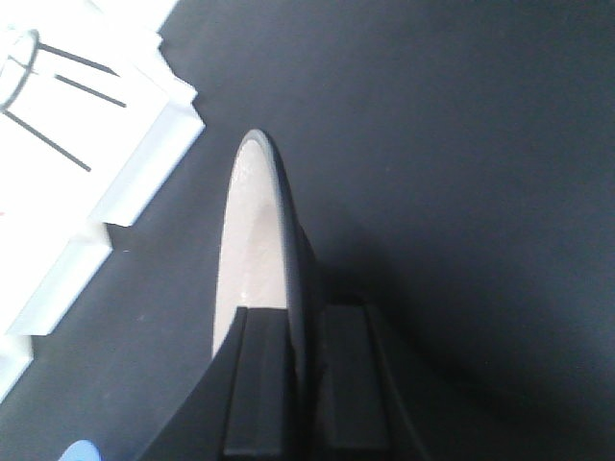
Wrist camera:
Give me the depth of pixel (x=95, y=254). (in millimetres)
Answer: about 437 mm
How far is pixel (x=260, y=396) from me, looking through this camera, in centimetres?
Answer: about 8.2 cm
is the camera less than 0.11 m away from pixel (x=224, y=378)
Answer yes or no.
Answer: yes
